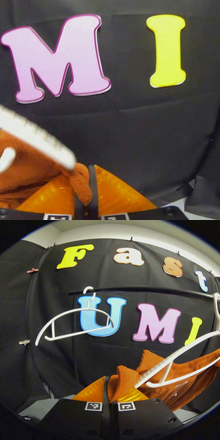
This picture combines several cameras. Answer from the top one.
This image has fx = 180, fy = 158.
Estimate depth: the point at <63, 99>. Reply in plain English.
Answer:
The point at <63, 99> sits about 24.4 inches away.
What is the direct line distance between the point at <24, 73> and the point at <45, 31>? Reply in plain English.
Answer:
I'd say 7.2 inches.
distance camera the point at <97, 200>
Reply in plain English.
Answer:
Approximately 3.7 inches.
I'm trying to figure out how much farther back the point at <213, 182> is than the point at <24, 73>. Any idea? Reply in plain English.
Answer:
Just about 13.5 inches.
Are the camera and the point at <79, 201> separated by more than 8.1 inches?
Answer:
no
